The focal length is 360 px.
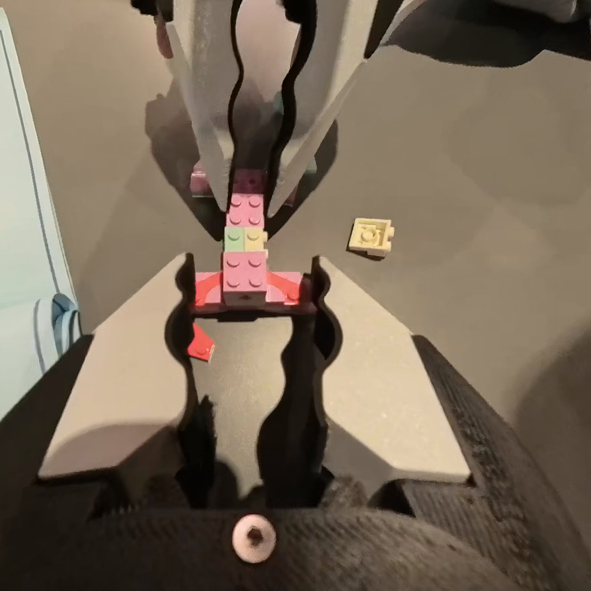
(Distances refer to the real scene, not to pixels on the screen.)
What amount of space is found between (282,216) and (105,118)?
0.109 meters

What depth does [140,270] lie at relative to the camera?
0.503 feet

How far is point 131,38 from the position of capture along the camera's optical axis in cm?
19.9

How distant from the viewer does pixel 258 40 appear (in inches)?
8.33

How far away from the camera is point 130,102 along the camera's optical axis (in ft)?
0.603

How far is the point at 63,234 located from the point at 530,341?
21.6 cm

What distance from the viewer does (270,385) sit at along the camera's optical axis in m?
0.145

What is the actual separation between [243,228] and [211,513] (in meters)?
0.111

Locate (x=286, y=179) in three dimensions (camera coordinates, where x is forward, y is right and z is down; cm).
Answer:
(14.0, -0.5, -4.6)

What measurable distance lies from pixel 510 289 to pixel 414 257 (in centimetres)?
4.6

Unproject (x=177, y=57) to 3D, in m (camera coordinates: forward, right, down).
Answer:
(0.114, -0.040, -0.079)

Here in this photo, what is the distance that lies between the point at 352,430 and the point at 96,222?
0.149 meters

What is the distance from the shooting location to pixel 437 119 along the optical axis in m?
0.208

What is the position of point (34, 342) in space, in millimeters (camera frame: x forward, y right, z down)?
(110, -88, 15)

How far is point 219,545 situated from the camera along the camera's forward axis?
48 millimetres

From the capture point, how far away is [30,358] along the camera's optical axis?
108 mm

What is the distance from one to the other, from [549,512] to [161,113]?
0.213 m

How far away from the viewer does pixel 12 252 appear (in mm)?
144
